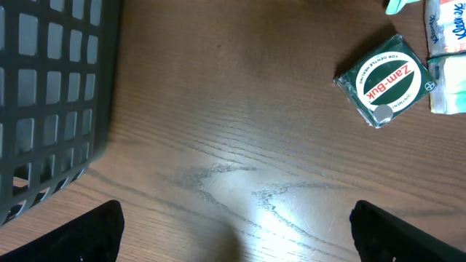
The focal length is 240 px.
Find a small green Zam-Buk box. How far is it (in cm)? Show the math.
Position in the image: (389, 81)
Opposite edges: (366, 56), (405, 109)
Span in pixels = sqrt((405 - 366)^2 + (109 - 56)^2) = 66 px
Physical span: about 6.1 cm
Distance = focal length * physical span / span in pixels = 240 * 6.1 / 66 = 22.2 cm
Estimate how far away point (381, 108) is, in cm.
21.9
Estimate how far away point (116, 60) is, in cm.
28.3
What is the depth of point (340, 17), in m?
0.234
